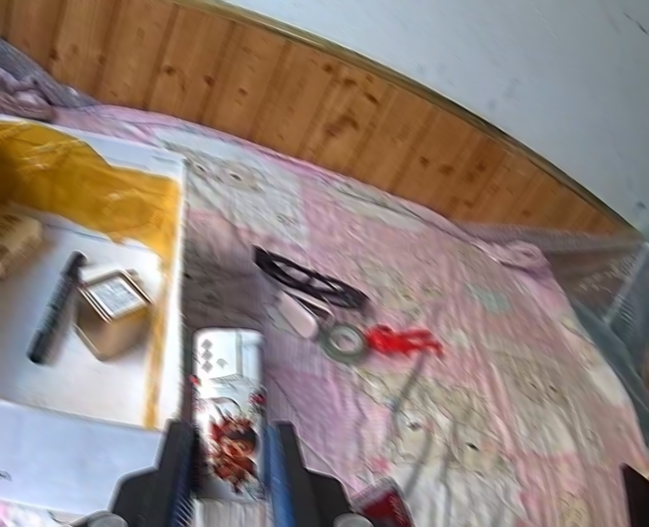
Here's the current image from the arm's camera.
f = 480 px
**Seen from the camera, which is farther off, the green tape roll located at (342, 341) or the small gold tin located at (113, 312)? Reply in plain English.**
In terms of distance to the camera, between the green tape roll located at (342, 341) and the small gold tin located at (113, 312) the larger belongs to the green tape roll.

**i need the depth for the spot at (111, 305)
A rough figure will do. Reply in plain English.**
Along the camera's viewing axis, the spot at (111, 305) is 34cm out.

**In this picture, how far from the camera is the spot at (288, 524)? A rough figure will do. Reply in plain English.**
The spot at (288, 524) appears at a camera distance of 8cm.

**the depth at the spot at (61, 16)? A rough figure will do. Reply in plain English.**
Seen from the camera, the spot at (61, 16) lies at a depth of 60cm.

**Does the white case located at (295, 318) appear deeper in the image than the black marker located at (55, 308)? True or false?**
True.

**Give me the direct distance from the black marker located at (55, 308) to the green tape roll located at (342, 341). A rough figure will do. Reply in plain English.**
Measured point to point, the black marker located at (55, 308) and the green tape roll located at (342, 341) are 30cm apart.

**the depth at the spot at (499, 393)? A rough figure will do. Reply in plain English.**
The distance from the camera to the spot at (499, 393) comes out to 59cm.

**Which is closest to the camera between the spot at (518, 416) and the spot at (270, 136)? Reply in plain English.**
Of the two, the spot at (518, 416) and the spot at (270, 136), the one nearest the camera is the spot at (518, 416).

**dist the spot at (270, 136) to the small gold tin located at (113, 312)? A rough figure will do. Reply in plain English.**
The segment joining the spot at (270, 136) and the small gold tin located at (113, 312) has a length of 53cm.

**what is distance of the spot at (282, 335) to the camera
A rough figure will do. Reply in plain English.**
The spot at (282, 335) has a depth from the camera of 49cm.

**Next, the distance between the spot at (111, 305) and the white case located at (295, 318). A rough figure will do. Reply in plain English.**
Between the spot at (111, 305) and the white case located at (295, 318), the distance is 21cm.

